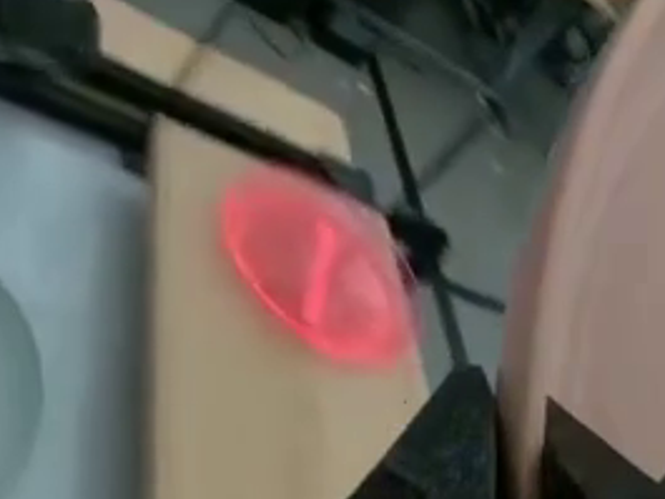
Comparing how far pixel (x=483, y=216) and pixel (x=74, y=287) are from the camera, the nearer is pixel (x=74, y=287).
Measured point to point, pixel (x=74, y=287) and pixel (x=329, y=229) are 18 cm apart.
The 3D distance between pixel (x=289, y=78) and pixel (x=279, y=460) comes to 221 cm.
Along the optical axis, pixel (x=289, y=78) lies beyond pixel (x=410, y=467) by 246 cm.
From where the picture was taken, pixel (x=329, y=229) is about 56 cm away.
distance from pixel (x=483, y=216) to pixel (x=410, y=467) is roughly 272 cm
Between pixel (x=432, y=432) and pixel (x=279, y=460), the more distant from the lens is pixel (x=279, y=460).
